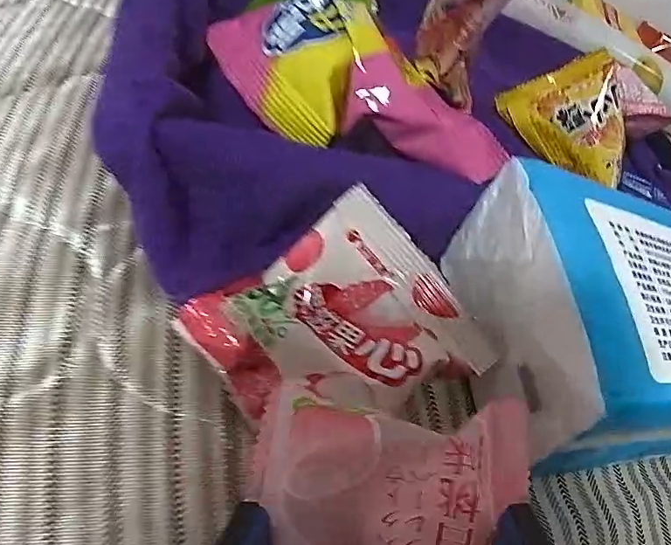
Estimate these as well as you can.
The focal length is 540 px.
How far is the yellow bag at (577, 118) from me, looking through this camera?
Its depth is about 250mm.

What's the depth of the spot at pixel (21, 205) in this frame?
Maybe 160mm.

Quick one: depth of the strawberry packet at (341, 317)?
150mm.

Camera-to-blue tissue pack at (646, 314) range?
Looks like 134mm.

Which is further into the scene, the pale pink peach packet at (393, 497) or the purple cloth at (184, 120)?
Looks like the purple cloth.

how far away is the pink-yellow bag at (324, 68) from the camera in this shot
About 166mm.

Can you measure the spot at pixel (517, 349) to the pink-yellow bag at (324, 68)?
Roughly 107mm.

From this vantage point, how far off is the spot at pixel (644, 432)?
Looks like 133mm.

